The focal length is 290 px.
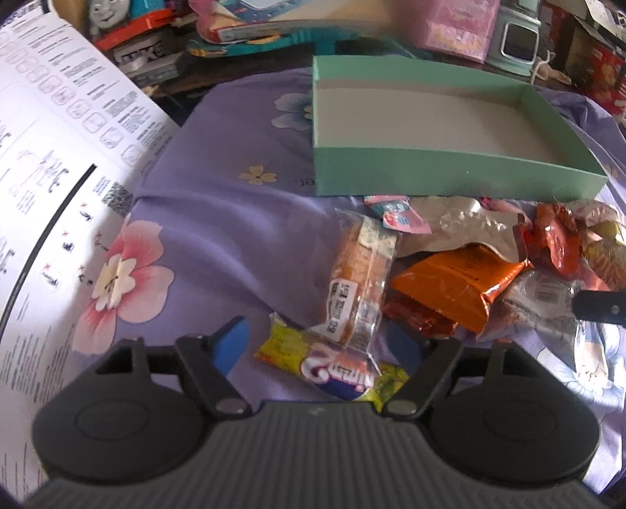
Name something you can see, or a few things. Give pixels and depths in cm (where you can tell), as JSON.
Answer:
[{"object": "printed instruction sheet", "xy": [51, 156]}, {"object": "lilac flowered cloth", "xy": [219, 219], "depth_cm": 25.4}]

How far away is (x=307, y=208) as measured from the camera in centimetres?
25.9

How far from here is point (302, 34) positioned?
0.40 meters

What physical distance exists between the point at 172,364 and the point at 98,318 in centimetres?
19.4

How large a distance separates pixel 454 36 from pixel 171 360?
67.4 cm

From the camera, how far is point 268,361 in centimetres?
17.8

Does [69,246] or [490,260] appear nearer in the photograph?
[490,260]

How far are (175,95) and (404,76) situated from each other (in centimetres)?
40.8

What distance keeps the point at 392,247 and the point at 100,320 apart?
25.8cm

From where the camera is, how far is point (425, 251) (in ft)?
0.71

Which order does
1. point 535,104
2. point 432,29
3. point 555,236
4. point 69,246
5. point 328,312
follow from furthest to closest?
point 432,29 → point 535,104 → point 69,246 → point 555,236 → point 328,312

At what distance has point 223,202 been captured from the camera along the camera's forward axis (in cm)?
26.1

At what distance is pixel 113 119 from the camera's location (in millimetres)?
348

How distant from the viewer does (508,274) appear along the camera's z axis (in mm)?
172

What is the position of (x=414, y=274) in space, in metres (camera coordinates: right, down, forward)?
(0.066, 0.015, 0.186)

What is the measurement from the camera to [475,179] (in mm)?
248

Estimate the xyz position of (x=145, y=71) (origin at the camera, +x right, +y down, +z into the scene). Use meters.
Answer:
(-0.333, -0.353, 0.418)
